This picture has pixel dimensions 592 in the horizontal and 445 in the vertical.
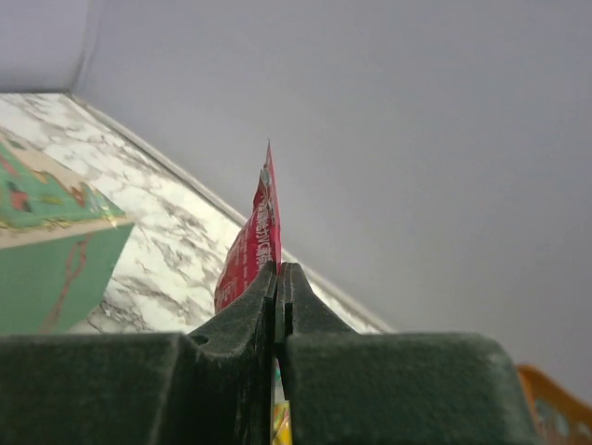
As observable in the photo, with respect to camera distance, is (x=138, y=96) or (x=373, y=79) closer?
(x=373, y=79)

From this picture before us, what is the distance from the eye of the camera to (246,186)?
702mm

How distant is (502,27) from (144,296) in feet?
1.896

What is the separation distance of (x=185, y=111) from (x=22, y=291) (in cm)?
52.7

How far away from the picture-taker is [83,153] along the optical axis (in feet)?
2.042

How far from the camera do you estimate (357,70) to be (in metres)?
0.563

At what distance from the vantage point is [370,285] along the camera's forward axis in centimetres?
67.3

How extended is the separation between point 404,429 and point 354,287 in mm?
671

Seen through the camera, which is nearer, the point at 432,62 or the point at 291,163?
the point at 432,62

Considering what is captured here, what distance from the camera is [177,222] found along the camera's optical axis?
0.607m

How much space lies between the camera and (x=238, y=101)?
2.142 feet

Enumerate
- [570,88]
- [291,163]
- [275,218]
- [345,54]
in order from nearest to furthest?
[275,218]
[570,88]
[345,54]
[291,163]

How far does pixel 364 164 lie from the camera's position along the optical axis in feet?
1.991

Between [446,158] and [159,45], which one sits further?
[159,45]

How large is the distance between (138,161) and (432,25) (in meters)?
0.543

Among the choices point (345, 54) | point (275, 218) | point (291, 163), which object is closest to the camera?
point (275, 218)

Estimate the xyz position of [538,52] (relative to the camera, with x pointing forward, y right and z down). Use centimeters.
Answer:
(46.9, 31.3, -21.9)

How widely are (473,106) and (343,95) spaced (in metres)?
0.193

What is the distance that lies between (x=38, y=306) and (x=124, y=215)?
14.3 cm

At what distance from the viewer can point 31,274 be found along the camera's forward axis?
0.239 metres

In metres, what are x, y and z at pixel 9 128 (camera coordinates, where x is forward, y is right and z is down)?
(0.579, -0.455, -0.149)

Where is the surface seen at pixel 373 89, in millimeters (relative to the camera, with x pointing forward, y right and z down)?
(563, 118, -205)

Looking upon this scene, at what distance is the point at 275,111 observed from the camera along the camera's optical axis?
2.081ft
